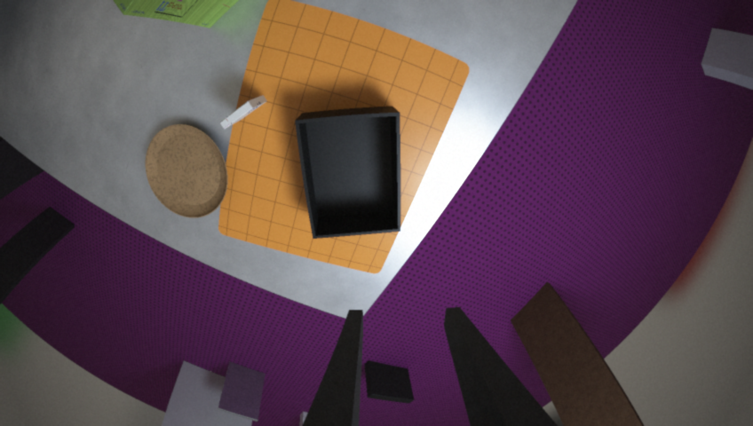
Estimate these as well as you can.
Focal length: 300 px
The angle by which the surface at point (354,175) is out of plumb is 90°.
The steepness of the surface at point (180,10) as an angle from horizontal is 90°.
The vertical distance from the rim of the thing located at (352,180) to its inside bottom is 5.0 cm.
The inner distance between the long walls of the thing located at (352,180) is 10.6 cm.
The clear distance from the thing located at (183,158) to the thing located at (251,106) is 4.6 cm.
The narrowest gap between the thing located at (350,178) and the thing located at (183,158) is 11.1 cm.
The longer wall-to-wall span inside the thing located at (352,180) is 14.4 cm.
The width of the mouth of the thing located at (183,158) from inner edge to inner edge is 13.9 cm.
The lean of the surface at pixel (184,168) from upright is 90°.
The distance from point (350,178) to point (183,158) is 24.3 cm.
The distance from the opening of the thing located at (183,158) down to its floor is 1.1 cm.
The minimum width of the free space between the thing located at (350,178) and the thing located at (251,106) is 4.8 cm.
